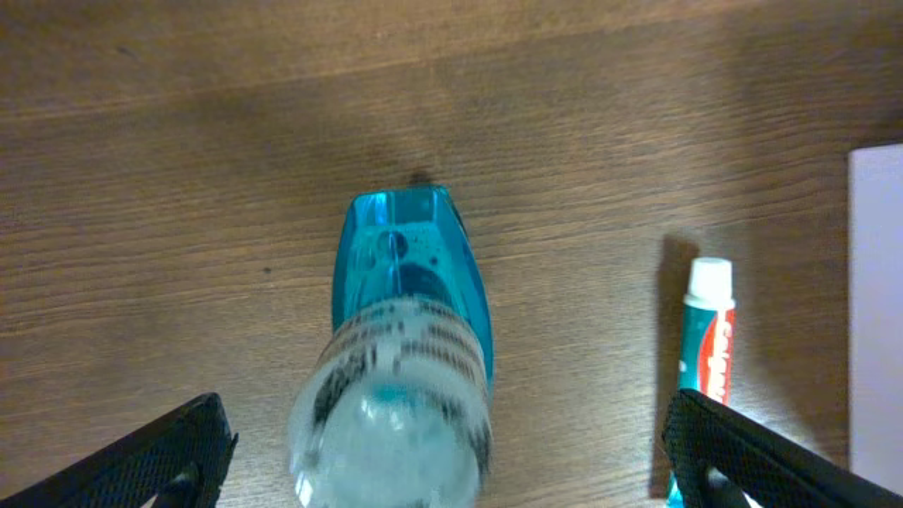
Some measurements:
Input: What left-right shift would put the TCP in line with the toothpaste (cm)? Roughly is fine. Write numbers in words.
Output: thirteen centimetres to the right
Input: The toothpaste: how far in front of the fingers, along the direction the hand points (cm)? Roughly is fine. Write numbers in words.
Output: eleven centimetres
